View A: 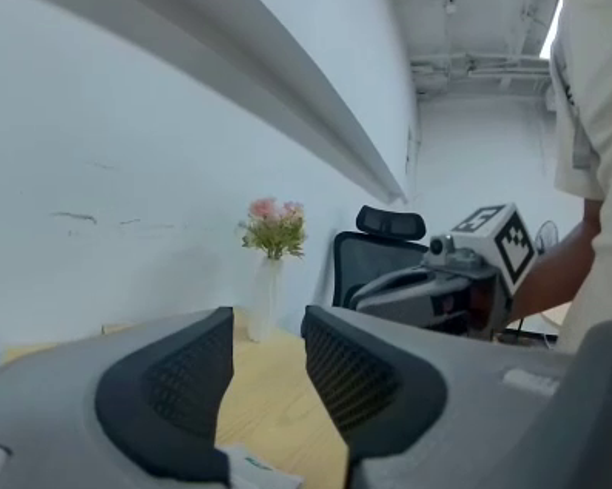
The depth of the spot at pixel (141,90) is 32 cm.
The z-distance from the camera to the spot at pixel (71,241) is 29 cm.
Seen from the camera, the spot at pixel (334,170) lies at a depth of 114 cm.
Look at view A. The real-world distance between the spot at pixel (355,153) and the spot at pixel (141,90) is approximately 122 cm.
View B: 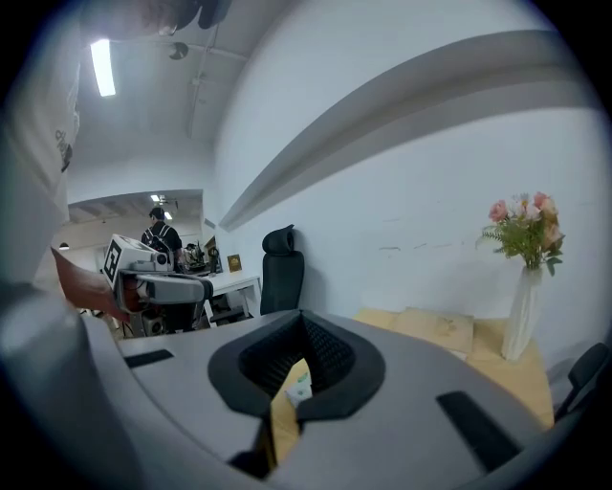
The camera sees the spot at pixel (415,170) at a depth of 37 cm.
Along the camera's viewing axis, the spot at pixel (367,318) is 49 cm out.
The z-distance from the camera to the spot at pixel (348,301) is 64 cm.
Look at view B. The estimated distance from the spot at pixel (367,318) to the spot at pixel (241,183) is 120 cm.
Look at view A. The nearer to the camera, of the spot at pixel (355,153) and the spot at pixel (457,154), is the spot at pixel (355,153).
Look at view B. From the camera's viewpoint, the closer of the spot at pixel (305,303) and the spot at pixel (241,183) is the spot at pixel (305,303).
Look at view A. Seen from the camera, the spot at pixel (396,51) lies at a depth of 152 cm.
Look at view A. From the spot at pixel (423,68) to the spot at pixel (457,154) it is 129 cm.
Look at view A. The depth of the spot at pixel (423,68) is 232 cm.
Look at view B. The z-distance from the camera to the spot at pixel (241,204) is 133 cm.
